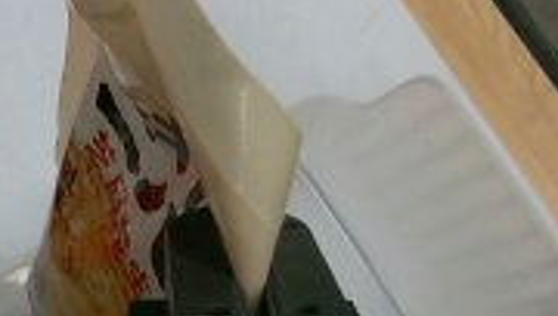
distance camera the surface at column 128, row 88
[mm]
105 mm
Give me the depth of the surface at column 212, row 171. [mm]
87 mm
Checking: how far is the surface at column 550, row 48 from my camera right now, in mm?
1440 mm
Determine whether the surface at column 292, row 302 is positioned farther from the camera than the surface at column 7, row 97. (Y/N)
N
